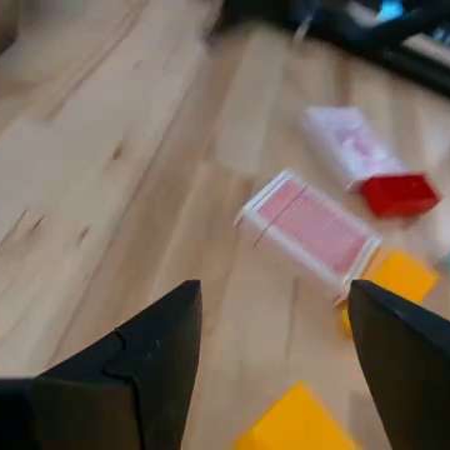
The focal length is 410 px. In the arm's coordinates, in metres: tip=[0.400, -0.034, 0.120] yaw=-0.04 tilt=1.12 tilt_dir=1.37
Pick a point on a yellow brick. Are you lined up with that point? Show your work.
Yellow brick: pixel (296, 425)
Spot straight below the gripper: (185, 434)
Gap right in the image: about 0.045 m
Gap up in the image: about -0.001 m
Image right, in the arm's axes = (cos(yaw), sin(yaw)) = (cos(-0.04), sin(-0.04)) = (0.999, -0.040)
Image up, in the arm's axes = (-sin(yaw), cos(yaw)) = (0.040, 0.999)
Move = gap right * image right + gap up * image up = 0.045 * (0.999, -0.040) + (-0.001) * (0.040, 0.999) = (0.045, -0.003) m
Goal = tip + move = (0.400, -0.034) + (0.045, -0.003) = (0.445, -0.037) m
Distance to move = sqrt(0.045^2 + (-0.003)^2) = 0.045 m
Lined up (within 0.02 m)? 0.045 >= 0.02, so no
